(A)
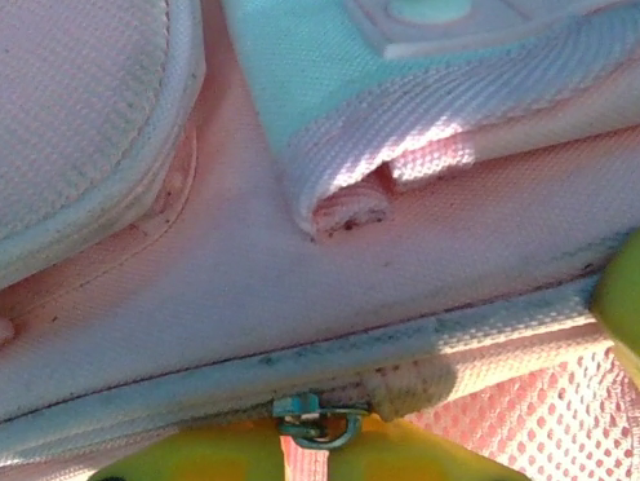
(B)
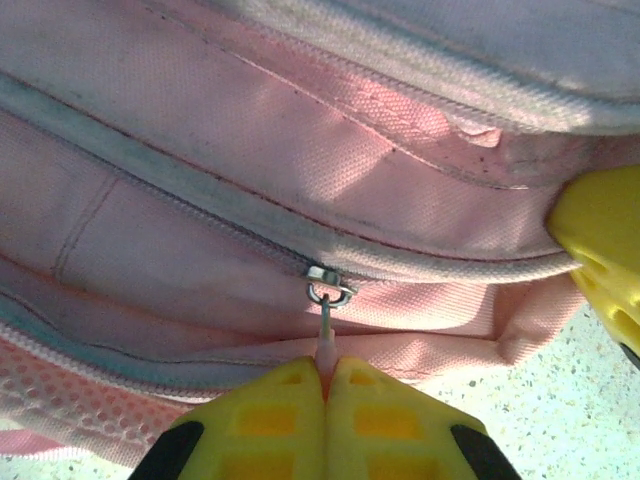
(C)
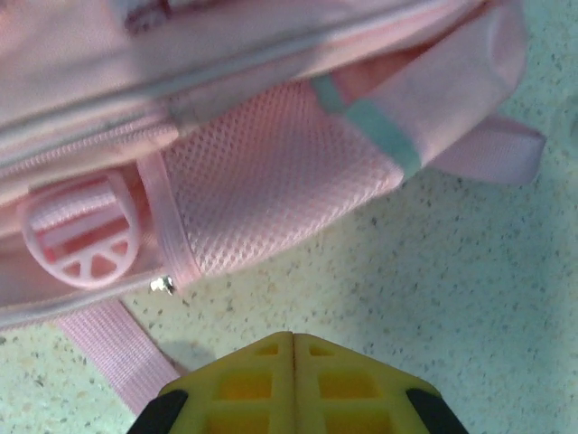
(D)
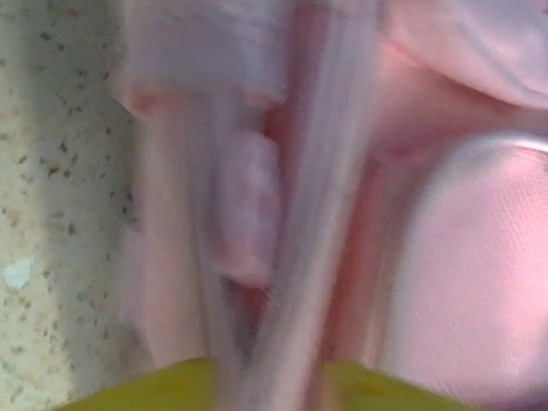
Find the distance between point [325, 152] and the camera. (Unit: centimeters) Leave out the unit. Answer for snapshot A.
7.1
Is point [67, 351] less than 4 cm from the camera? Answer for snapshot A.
no
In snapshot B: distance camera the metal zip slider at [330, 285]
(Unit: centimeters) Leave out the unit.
9.2
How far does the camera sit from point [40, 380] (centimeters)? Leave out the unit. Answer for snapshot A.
7.7
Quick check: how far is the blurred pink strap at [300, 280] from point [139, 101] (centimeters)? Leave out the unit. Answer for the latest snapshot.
5.2
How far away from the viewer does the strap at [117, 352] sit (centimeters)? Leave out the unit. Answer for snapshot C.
15.9
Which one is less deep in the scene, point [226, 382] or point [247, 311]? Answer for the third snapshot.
point [226, 382]
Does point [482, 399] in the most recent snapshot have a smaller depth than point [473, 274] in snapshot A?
no
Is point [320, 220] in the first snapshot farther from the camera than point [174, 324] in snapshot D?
no
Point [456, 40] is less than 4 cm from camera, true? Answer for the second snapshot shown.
no
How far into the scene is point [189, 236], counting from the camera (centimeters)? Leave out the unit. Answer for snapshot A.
8.3
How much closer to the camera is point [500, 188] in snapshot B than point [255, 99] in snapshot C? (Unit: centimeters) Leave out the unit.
2.1
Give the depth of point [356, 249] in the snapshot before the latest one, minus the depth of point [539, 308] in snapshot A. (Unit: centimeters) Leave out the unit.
11.7
